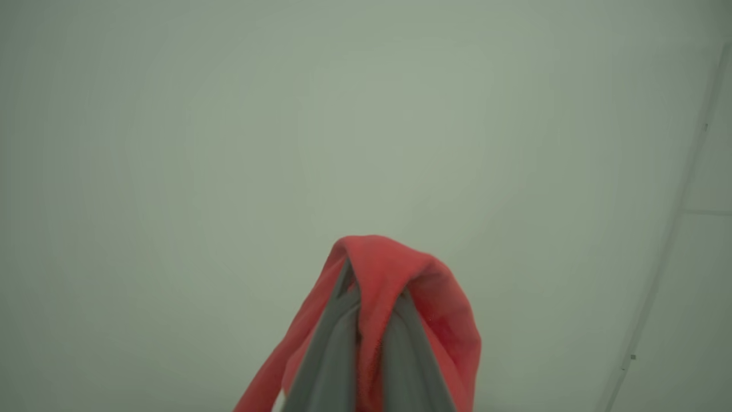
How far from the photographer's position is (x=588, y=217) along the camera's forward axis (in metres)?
0.631

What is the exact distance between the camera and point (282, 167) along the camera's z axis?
59.6 centimetres

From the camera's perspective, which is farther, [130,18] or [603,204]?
[603,204]

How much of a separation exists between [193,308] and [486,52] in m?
0.856

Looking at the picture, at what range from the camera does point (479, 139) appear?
0.657 metres

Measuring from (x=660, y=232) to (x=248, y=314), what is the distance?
3.170 ft

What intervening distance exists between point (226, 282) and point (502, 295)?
623 mm

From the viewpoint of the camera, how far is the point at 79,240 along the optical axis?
50.7cm

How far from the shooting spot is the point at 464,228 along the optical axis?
25.41 inches

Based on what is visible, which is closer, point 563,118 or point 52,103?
point 52,103

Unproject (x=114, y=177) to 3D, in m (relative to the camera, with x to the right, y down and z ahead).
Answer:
(-0.464, -0.095, 0.510)

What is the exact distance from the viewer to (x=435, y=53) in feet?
2.048

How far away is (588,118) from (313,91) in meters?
0.596

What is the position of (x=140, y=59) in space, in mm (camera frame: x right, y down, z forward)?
(-404, -306, 492)

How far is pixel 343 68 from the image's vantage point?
587 millimetres

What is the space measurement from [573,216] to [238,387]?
34.19 inches

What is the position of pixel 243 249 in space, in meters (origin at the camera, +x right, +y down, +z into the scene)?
(-0.262, 0.043, 0.603)

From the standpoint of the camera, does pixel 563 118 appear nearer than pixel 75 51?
No

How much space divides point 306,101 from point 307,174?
0.149 m

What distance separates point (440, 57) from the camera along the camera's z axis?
62.7cm

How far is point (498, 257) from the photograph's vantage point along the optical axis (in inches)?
25.28
